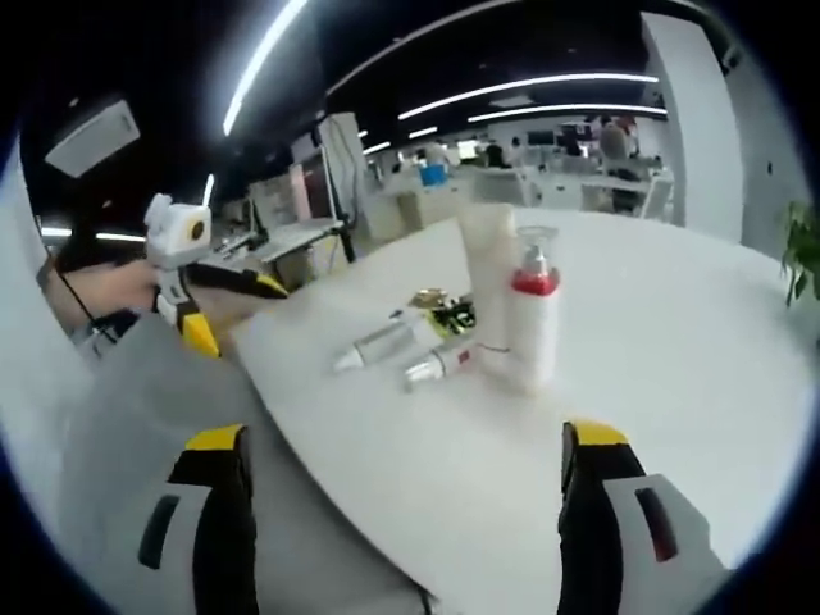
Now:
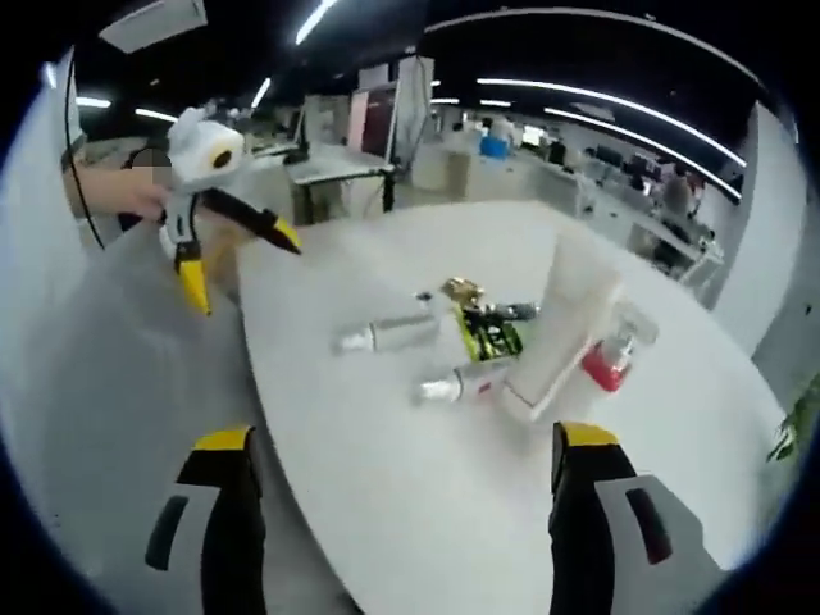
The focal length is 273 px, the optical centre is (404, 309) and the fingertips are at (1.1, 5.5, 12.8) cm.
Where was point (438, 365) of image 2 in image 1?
[419, 356]
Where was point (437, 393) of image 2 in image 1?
[422, 374]
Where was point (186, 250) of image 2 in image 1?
[186, 307]
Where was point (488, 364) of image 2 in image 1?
[459, 336]
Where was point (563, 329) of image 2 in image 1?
[491, 273]
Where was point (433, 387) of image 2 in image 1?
[417, 370]
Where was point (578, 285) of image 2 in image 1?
[484, 231]
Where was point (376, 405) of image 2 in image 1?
[375, 402]
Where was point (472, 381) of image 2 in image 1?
[448, 354]
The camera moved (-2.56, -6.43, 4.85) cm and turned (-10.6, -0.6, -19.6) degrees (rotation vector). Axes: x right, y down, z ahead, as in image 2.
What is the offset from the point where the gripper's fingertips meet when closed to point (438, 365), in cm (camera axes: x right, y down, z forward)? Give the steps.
In image 1: (419, 356)
Lens distortion: small
Without the rotation = (419, 356) rotated by (10.6, 0.6, 19.6) degrees = (414, 309)
Shift in y = 309 - 365 = -56 px
Pixels from centre = 309 - 309 = 0 px
Depth = (focal length * move down - pixels from centre * move ahead) / shift = (273 * (-6.43) - 0 * 4.85) / (-56) = (-1755.39 - 0) / (-56) = -1755.39 / (-56) = 31.3 cm
Right of the camera: about 3.9 cm
Down from the camera: about 6.6 cm
Offset = (right, down, depth) - fingertips = (3.9, 6.6, 31.3) - (1.1, 5.5, 12.8) = (2.8, 1.1, 18.5) cm
Between the fingers? no
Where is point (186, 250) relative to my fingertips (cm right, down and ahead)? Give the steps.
In image 1: (186, 307)
Lens distortion: too large to triangulate
Estimated depth: about 18.2 cm
Right of the camera: about -19.6 cm
Down from the camera: about -5.3 cm
Offset = (right, down, depth) - fingertips = (-19.6, -5.3, 18.2) - (1.1, 5.5, 12.8) = (-20.7, -10.8, 5.4) cm
Between the fingers? no
